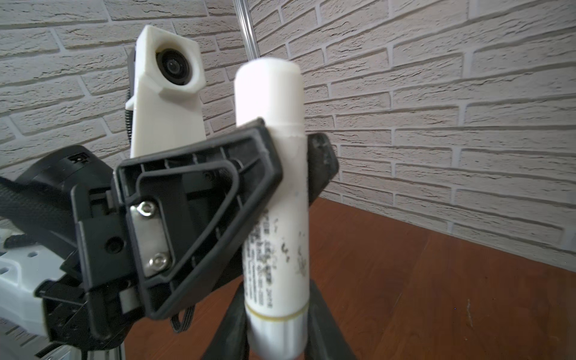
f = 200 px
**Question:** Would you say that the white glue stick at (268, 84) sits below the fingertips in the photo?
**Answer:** no

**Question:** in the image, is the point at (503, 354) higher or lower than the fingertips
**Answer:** lower

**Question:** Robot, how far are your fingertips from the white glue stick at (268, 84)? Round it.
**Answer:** 8 centimeters

